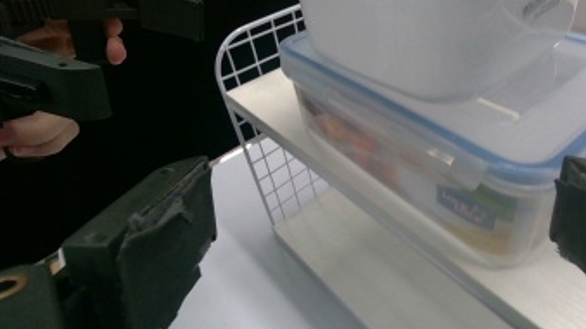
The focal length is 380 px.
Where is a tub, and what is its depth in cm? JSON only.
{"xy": [426, 2], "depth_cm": 13.2}
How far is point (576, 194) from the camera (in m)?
0.082
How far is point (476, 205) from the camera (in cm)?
16.5
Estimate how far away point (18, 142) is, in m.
0.203
